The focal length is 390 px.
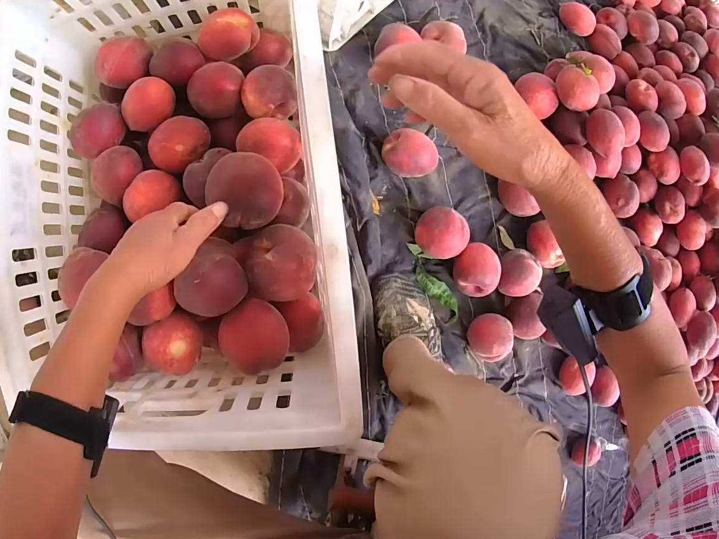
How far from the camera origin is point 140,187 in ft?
1.30

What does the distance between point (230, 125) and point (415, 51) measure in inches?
11.95

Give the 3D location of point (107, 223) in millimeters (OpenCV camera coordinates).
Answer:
(-302, -65, 395)

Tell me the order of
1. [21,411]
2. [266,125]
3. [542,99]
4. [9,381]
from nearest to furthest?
[21,411]
[9,381]
[266,125]
[542,99]

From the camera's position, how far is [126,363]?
366mm

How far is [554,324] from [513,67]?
54.3 cm

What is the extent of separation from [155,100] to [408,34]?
383mm

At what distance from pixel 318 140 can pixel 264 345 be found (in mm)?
218

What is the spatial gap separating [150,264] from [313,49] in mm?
202

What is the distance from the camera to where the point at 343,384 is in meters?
0.28

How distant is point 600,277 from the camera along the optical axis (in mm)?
239

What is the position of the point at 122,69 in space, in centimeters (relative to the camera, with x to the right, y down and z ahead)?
(-28.9, -27.2, 37.9)

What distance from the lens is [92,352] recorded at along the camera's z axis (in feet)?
0.64

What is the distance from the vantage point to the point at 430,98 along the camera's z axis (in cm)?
21.2

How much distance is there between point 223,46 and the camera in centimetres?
40.2

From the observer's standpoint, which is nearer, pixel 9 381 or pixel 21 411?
pixel 21 411

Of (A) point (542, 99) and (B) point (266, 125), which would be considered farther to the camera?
(A) point (542, 99)

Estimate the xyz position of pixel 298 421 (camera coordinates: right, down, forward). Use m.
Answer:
(-0.047, 0.123, 0.291)

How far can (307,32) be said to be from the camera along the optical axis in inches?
10.06

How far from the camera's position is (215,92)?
40.1 cm

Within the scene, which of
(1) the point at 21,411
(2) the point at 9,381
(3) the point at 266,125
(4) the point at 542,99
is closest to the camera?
(1) the point at 21,411

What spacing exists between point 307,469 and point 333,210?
0.50 m
